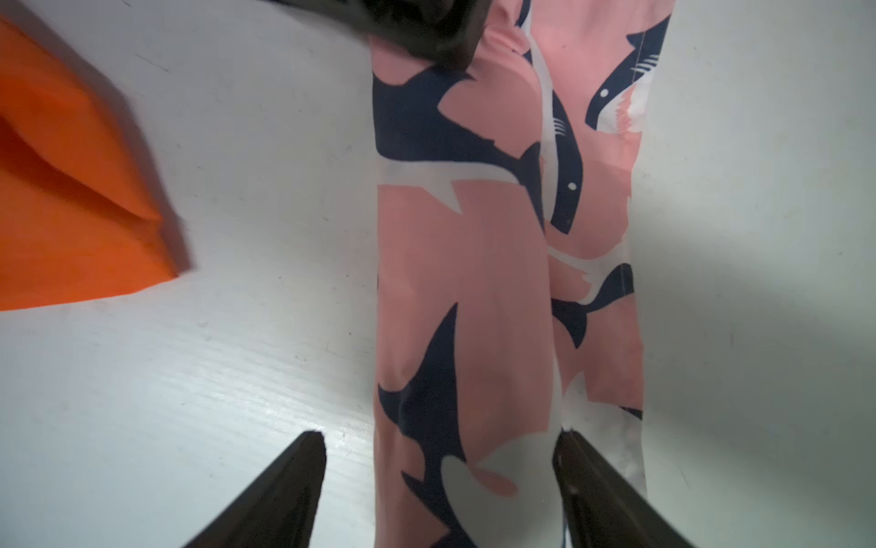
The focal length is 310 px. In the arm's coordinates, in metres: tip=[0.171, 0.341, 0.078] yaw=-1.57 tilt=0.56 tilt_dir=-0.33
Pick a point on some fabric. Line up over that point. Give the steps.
Fabric: at (80, 219)
Spot straight below the gripper: (440, 446)
Error right in the image ≈ -0.134 m
Error up in the image ≈ 0.070 m
Image right, in the arm's axes = (cos(yaw), sin(yaw)) = (cos(-1.57), sin(-1.57)) = (0.001, -1.000)
Image up, in the arm's axes = (-sin(yaw), cos(yaw)) = (1.000, 0.001)
Move = error right · image right + error up · image up = -0.134 · (0.001, -1.000) + 0.070 · (1.000, 0.001) = (0.070, 0.134) m
Target = tip + move = (0.171, 0.341) + (0.070, 0.134) = (0.241, 0.475) m
Length of the move = √(0.070² + 0.134²) = 0.151 m
Lined up before moving (within 0.02 m)? 0.151 ≥ 0.02, so no
